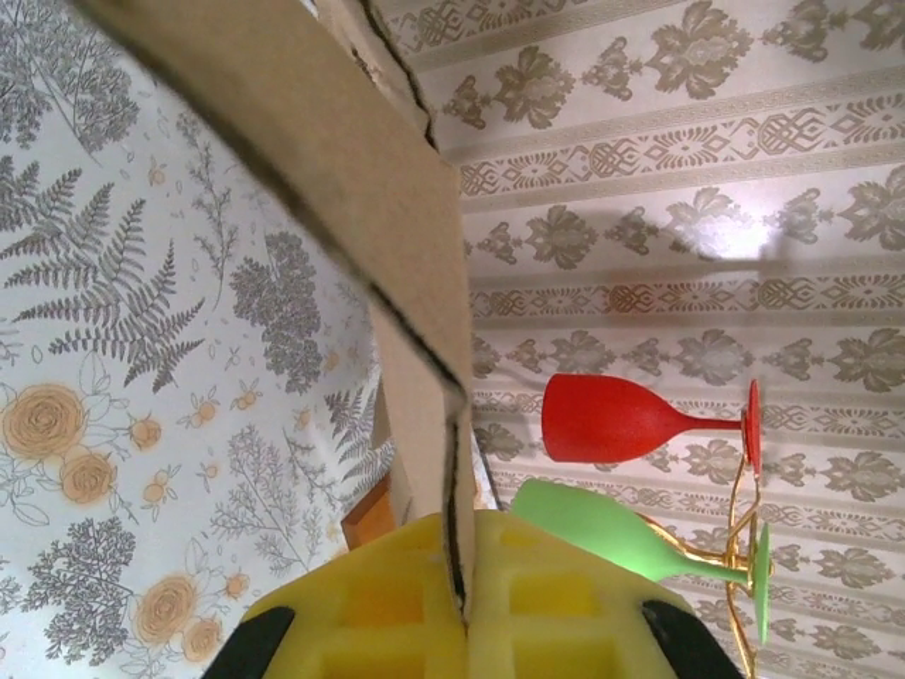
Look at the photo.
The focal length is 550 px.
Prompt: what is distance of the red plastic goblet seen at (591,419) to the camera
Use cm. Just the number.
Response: 47.0

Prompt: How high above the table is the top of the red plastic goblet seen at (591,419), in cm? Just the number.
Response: 26.9

